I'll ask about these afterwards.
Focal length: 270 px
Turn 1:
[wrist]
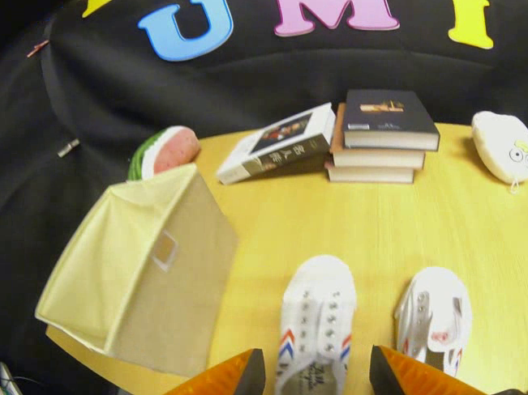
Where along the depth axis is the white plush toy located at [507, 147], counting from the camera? 13.6 inches
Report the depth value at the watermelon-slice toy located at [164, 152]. 25.9 inches
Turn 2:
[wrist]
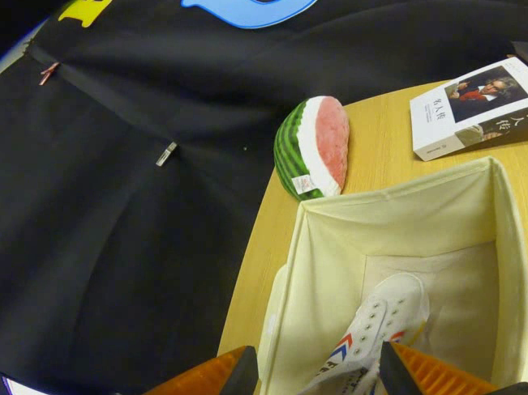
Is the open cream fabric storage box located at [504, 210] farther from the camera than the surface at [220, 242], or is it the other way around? The surface at [220, 242]
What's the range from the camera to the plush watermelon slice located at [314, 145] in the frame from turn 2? 18.1 inches
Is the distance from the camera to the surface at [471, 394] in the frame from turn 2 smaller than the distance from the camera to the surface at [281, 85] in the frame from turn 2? Yes
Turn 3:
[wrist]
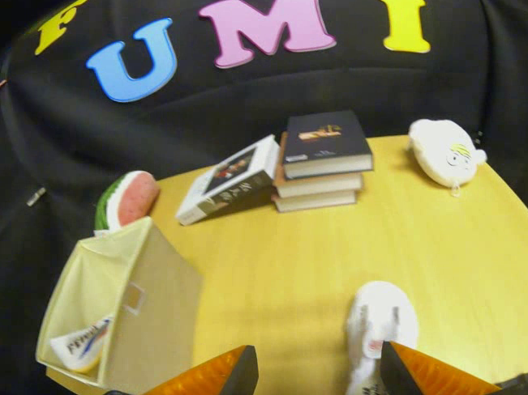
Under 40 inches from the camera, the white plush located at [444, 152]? Yes
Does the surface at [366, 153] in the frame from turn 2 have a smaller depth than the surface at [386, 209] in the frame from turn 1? No
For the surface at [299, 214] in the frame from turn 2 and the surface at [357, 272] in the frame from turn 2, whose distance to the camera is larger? The surface at [357, 272] in the frame from turn 2
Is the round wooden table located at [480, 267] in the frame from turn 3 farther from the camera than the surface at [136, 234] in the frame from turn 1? No
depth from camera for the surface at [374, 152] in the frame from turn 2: 19.8 inches
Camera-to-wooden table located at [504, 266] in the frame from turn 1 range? 9.9 inches
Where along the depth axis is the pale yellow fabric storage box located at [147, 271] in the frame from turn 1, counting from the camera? 9.3 inches
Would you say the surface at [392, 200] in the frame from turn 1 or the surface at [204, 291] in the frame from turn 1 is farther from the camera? The surface at [392, 200] in the frame from turn 1
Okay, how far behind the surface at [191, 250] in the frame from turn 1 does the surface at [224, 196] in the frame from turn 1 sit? 10.6 inches
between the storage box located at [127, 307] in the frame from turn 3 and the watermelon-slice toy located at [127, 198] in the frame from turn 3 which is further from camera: The watermelon-slice toy
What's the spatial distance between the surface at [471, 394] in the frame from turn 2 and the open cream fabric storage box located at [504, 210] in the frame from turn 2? 6.2 inches
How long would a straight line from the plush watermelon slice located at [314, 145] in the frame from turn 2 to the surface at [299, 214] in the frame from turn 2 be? 9.0 inches
